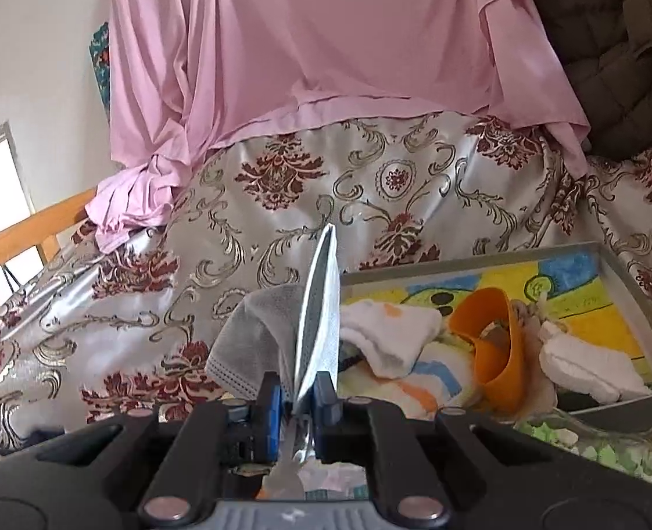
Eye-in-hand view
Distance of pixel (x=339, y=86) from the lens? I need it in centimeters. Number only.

90.4

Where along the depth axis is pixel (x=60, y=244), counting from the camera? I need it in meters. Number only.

0.742

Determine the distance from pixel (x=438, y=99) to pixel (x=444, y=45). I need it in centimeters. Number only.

13.6

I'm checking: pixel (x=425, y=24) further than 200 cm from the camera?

no

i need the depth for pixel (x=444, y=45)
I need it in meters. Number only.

0.872

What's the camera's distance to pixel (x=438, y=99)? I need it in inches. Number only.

35.1

